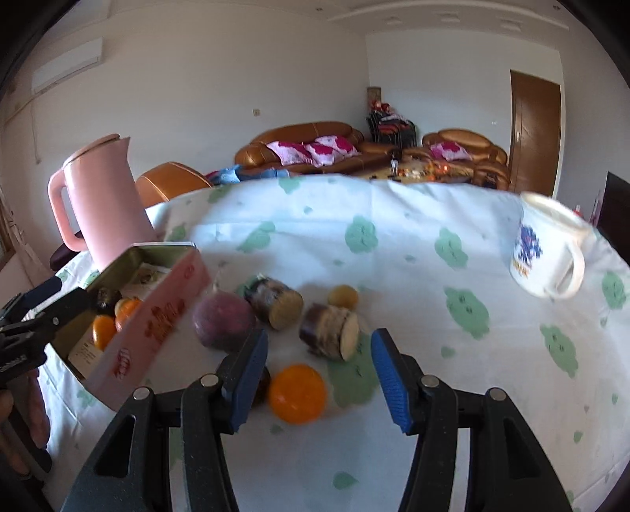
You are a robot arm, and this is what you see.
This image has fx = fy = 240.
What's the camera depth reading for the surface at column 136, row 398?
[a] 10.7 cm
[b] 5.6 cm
b
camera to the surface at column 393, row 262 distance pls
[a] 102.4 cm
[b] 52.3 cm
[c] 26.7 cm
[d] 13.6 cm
c
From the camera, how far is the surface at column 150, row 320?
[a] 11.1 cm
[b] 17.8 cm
b
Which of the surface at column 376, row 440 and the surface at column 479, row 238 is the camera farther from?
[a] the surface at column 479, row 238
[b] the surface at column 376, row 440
a
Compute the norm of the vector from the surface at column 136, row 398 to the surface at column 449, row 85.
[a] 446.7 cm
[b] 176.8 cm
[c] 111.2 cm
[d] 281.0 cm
a
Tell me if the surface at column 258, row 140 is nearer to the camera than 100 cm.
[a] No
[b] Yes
a
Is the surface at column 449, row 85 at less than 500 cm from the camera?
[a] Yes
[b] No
a
